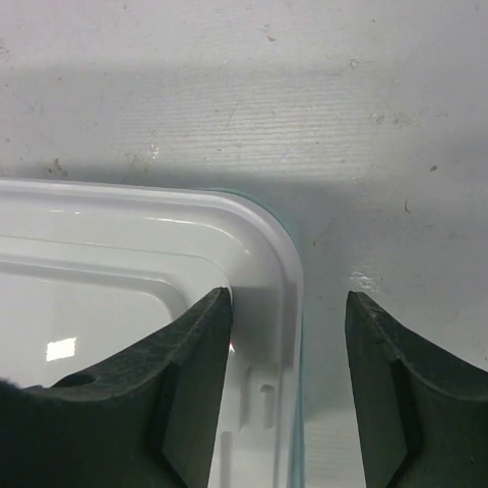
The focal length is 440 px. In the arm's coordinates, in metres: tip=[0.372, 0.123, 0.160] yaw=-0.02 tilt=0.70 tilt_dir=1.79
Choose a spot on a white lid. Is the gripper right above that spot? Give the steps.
White lid: at (35, 271)
Spot straight below the gripper: (287, 297)
Gap right in the picture ~ -0.106 m
Gap up in the picture ~ 0.001 m
Picture right, in the arm's axes = (cos(yaw), sin(yaw)) = (cos(-0.02), sin(-0.02)) = (1.000, -0.020)
Picture up, in the arm's axes = (-sin(yaw), cos(yaw)) = (0.020, 1.000)
Move = gap right * picture right + gap up * picture up = -0.106 * (1.000, -0.020) + 0.001 * (0.020, 1.000) = (-0.106, 0.003) m
New position = tip + move = (0.372, 0.123) + (-0.106, 0.003) = (0.266, 0.126) m
Distance to move = sqrt((-0.106)**2 + 0.003**2) = 0.106 m
Lined up (within 0.02 m)? 0.106 >= 0.02, so no
